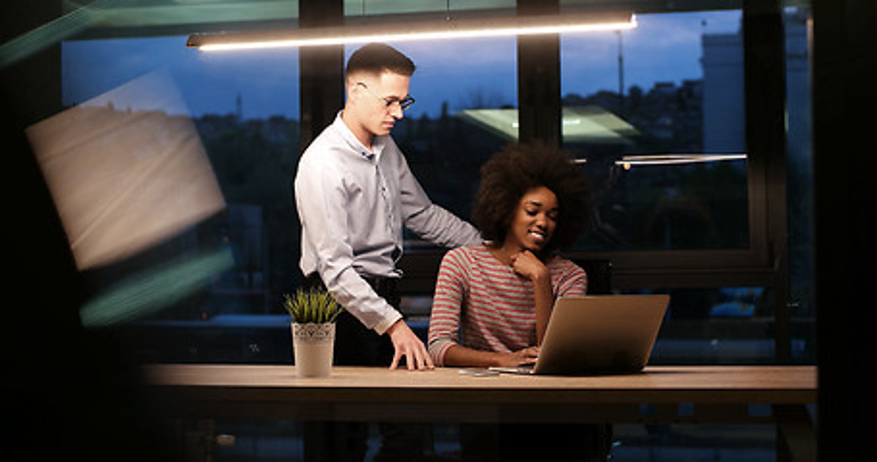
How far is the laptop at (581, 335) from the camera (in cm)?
202.5
